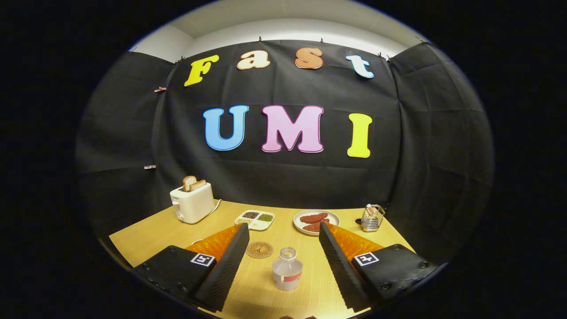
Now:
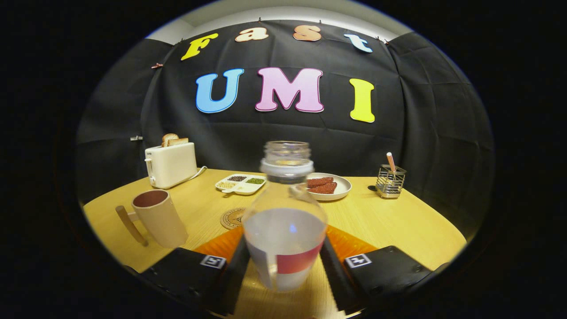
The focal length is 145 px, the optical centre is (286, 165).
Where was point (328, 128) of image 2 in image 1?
[326, 166]
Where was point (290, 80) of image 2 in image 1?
[293, 120]
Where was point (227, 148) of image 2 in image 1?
[238, 182]
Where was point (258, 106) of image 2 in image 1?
[264, 147]
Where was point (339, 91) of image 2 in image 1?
[338, 128]
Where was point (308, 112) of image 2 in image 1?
[308, 153]
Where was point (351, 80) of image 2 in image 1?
[350, 116]
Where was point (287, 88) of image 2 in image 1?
[290, 129]
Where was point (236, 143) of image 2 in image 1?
[246, 179]
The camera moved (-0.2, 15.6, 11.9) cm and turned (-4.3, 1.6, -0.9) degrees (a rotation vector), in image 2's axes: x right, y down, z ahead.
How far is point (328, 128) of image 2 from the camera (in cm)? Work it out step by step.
Match in image 1: (326, 166)
Lens distortion: too large to triangulate
Depth ≈ 66.8 cm
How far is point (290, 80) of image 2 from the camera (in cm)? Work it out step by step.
Match in image 1: (293, 120)
Lens distortion: too large to triangulate
Depth ≈ 62.2 cm
